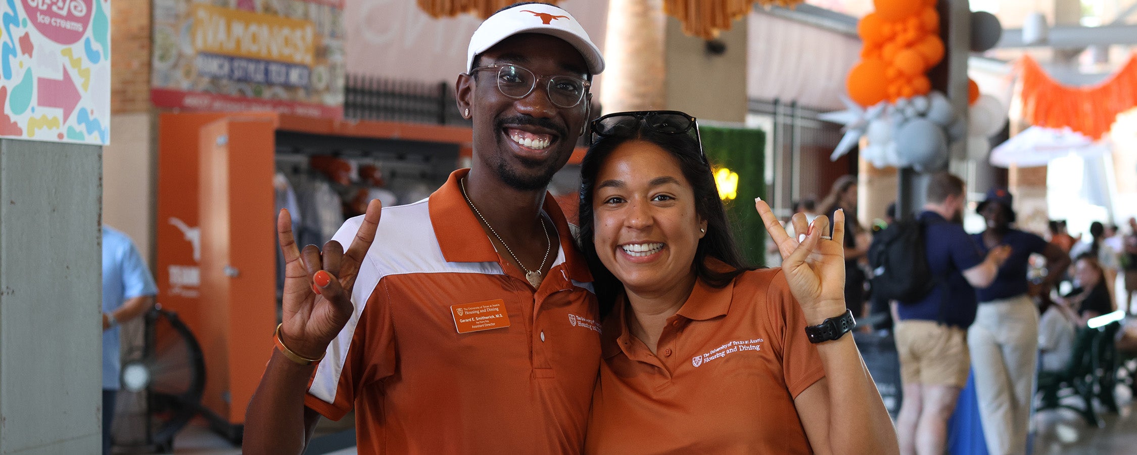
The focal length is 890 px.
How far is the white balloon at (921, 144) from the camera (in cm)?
573.4
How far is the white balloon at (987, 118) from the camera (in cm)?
673.4
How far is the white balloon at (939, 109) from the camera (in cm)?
577.7
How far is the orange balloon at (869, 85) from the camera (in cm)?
605.9
